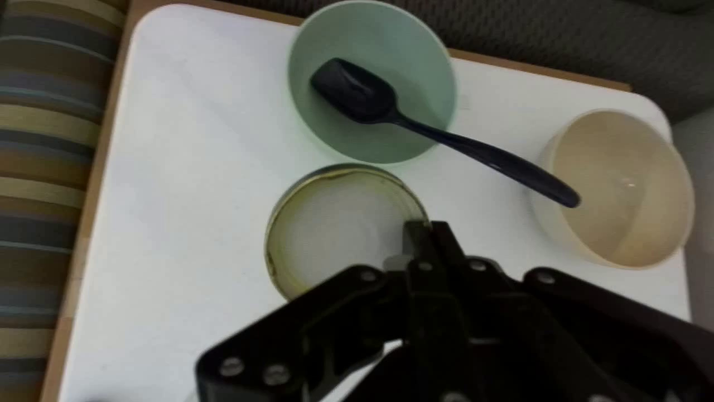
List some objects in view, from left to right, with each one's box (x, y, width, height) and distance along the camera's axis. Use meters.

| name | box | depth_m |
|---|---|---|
| striped cushion | [0, 0, 128, 402] | 0.396 |
| green bowl | [288, 0, 168, 164] | 0.365 |
| black spoon | [311, 58, 269, 150] | 0.356 |
| beige bowl | [529, 110, 165, 159] | 0.412 |

